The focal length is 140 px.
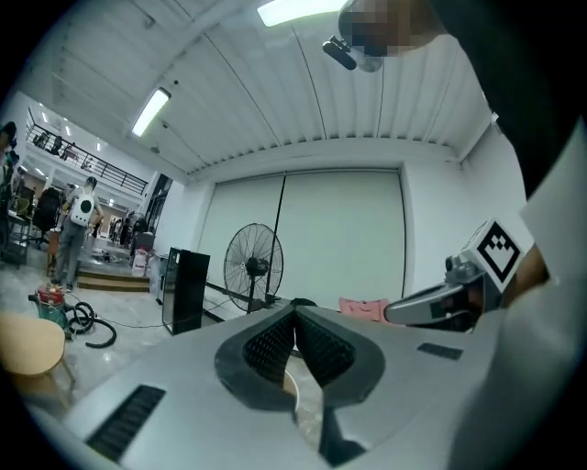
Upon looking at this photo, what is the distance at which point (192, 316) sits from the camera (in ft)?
4.457

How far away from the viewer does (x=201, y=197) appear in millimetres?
2702

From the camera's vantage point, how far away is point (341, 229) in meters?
1.773

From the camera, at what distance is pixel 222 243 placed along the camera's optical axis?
2.410 metres

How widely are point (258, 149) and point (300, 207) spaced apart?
1348 millimetres

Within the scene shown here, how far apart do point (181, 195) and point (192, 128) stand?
2.171 meters

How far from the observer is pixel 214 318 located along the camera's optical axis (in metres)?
1.881

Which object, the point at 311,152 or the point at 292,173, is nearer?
the point at 311,152

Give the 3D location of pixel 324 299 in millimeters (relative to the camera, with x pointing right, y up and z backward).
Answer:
(389, -821, -1644)

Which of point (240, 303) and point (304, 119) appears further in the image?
point (304, 119)

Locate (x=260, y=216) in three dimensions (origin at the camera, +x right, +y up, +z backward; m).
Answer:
(-0.562, 0.320, -2.261)

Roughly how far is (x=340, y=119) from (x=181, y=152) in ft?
10.364

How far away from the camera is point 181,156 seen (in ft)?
7.747

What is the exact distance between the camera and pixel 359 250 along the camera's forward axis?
1642 mm

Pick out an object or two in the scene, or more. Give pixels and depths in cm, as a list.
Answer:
- black box [183, 290]: 129.4 cm
- floor fan [254, 266]: 120.1 cm

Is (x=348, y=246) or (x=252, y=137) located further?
(x=252, y=137)

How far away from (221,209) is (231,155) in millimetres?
1121

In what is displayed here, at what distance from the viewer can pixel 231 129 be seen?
5.801 ft
